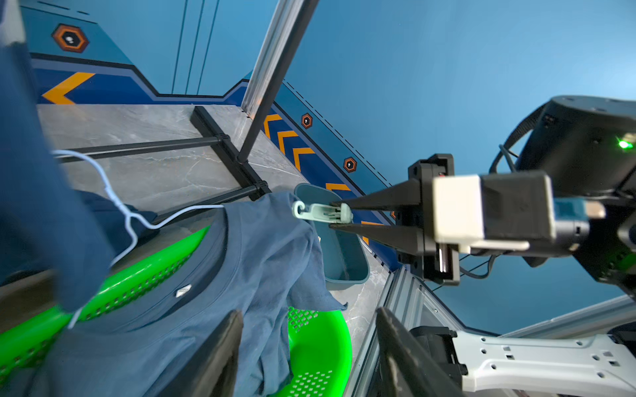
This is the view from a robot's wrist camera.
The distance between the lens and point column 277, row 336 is 323 millimeters.
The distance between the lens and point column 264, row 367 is 297 millimeters.
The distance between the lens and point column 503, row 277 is 567 millimeters.
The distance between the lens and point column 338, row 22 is 598 millimeters.
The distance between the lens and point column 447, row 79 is 511 millimeters.
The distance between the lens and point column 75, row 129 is 405 millimeters.
